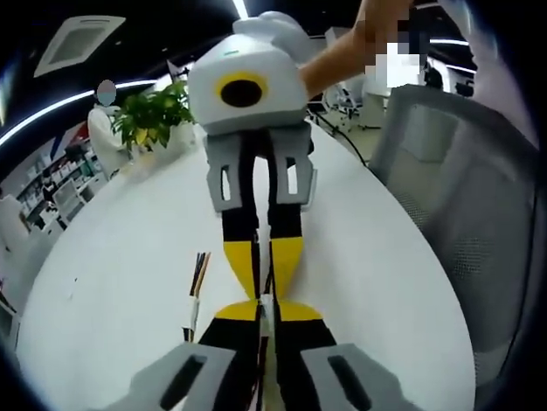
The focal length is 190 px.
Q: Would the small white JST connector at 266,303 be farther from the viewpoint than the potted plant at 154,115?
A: No
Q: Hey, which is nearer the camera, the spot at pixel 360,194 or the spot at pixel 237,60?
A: The spot at pixel 237,60 is in front.
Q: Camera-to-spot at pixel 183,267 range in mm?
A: That's 192 mm.
